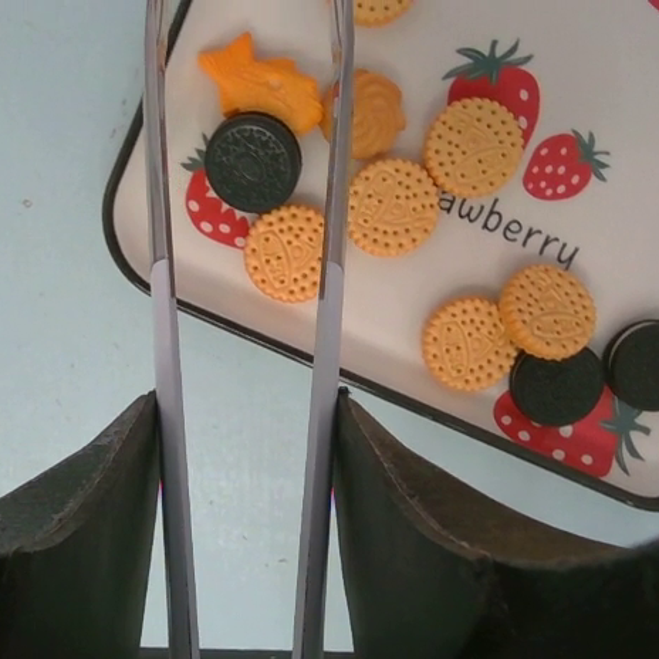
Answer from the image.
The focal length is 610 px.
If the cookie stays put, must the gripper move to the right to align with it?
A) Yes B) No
A
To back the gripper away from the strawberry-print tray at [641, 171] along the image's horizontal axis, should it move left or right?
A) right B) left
B
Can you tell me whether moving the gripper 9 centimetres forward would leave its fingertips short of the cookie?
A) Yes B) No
A
